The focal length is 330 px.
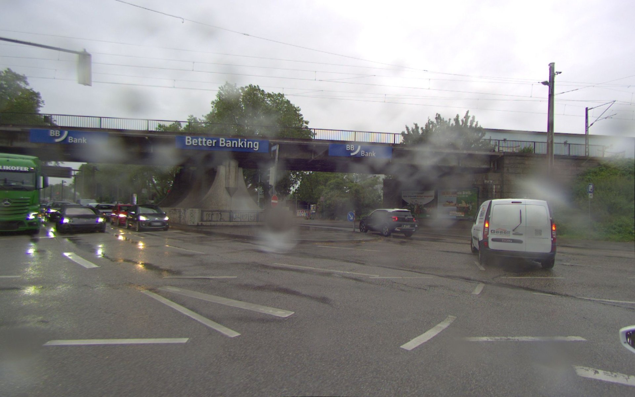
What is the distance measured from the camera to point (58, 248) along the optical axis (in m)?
10.8

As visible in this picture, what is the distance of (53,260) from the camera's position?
333 inches

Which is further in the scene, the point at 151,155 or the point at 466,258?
the point at 151,155

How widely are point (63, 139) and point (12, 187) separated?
8.84 metres

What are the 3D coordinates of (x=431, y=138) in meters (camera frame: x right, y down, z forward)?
(15.31, -8.22, 44.63)

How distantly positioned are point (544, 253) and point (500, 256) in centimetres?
96

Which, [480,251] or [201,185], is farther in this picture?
[201,185]

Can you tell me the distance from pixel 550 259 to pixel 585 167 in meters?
26.3

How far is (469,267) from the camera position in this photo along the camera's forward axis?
8389 mm

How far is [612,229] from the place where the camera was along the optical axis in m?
21.1

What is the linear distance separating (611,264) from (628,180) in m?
21.5

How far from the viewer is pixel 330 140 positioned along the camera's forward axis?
2510 cm

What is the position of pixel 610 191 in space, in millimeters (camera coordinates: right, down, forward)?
(21257, -700, 23804)

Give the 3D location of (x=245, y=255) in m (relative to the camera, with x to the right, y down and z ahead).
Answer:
(-2.26, 1.59, 9.90)

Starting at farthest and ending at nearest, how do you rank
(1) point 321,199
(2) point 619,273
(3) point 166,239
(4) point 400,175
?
(1) point 321,199 → (4) point 400,175 → (3) point 166,239 → (2) point 619,273

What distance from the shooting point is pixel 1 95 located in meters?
43.8

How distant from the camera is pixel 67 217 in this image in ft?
55.3

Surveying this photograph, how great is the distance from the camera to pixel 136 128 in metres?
24.4

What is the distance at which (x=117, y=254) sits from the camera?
9790 millimetres

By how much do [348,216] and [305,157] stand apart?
1160 cm

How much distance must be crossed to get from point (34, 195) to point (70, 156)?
1613cm

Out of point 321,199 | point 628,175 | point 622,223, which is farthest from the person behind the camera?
point 321,199

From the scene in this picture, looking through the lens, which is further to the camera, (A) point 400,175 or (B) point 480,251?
(A) point 400,175
